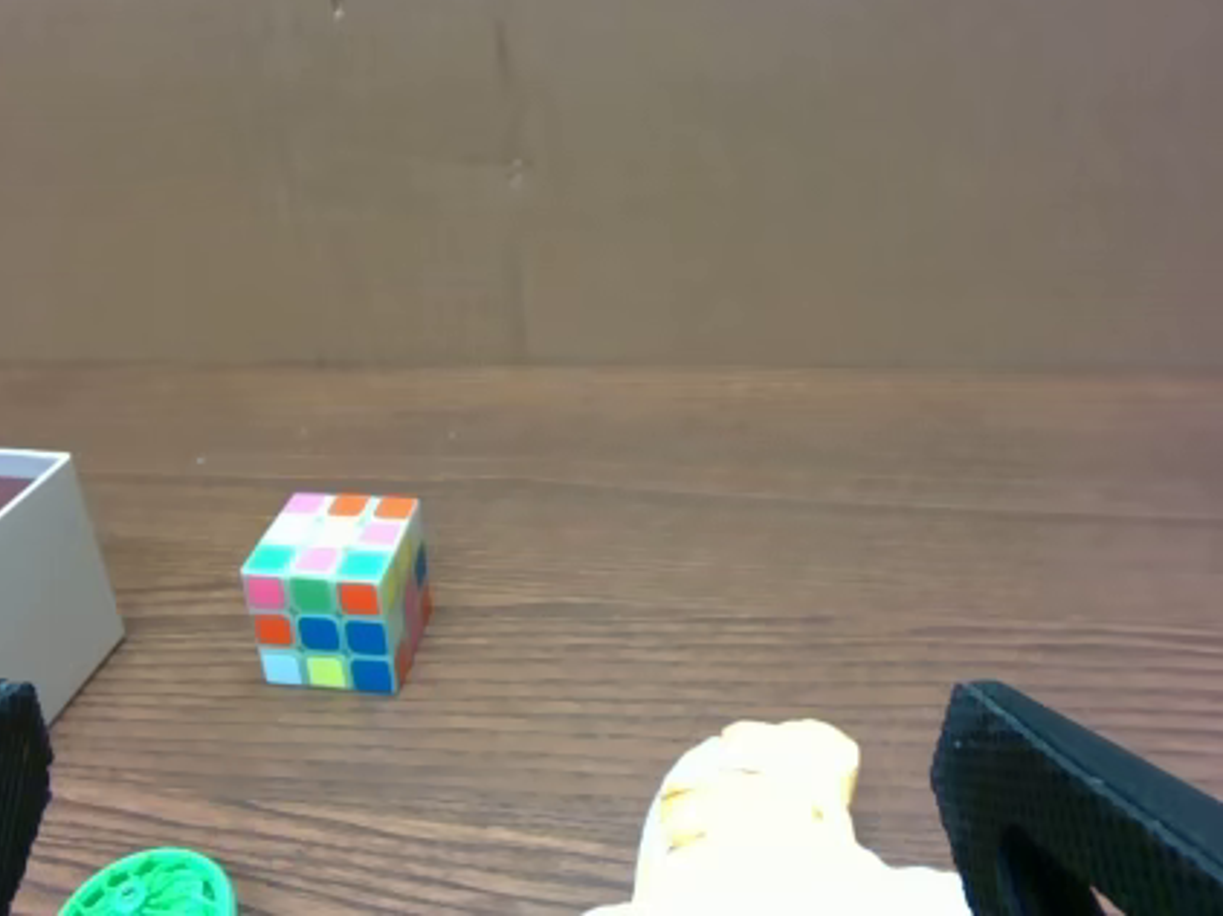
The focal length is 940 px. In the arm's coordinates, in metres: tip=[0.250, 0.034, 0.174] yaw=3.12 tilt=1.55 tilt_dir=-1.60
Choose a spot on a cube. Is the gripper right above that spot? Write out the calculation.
Cube: pixel (334, 569)
Going straight down, the gripper lands: below the picture
Gap right in the picture ≈ -0.064 m
Gap up in the picture ≈ 0.216 m
Picture right, in the arm's axes = (cos(yaw), sin(yaw)) = (cos(3.12), sin(3.12)) = (-1.000, 0.022)
Picture up, in the arm's axes = (-sin(yaw), cos(yaw)) = (-0.022, -1.000)
Move = gap right * picture right + gap up * picture up = -0.064 * (-1.000, 0.022) + 0.216 * (-0.022, -1.000) = (0.059, -0.217) m
New position = tip + move = (0.250, 0.034) + (0.059, -0.217) = (0.309, -0.183) m
Length of the move = sqrt(0.059^2 + (-0.217)^2) = 0.225 m
Lined up (within 0.02 m)? 0.225 >= 0.02, so no
